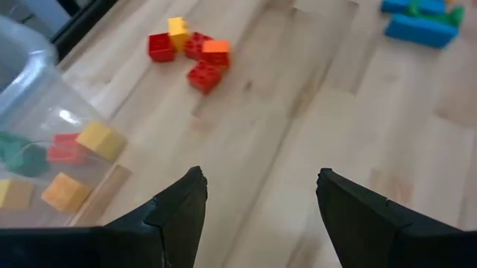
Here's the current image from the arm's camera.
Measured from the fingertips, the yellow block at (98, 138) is 23.1 cm away.
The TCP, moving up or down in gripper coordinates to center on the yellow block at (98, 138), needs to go 3.8 cm down.
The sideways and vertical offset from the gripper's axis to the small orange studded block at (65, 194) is 20.1 cm to the left and 9.3 cm down.
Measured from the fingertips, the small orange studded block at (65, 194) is 25.4 cm away.
